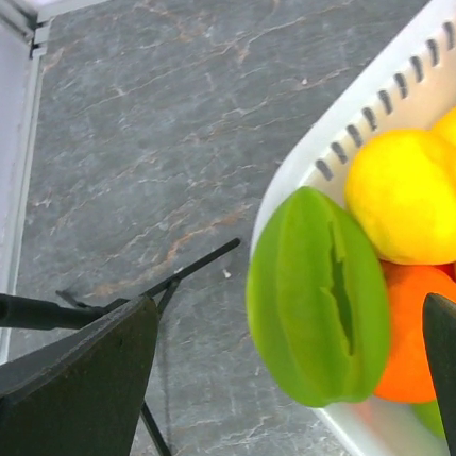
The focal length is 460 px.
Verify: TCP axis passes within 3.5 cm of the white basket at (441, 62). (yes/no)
No.
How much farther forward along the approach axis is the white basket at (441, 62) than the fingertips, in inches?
5.9 in.
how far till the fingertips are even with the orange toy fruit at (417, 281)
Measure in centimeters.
5.0 cm.
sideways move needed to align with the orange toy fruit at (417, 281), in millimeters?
62 mm to the right.
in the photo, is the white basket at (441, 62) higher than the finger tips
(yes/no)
Yes.
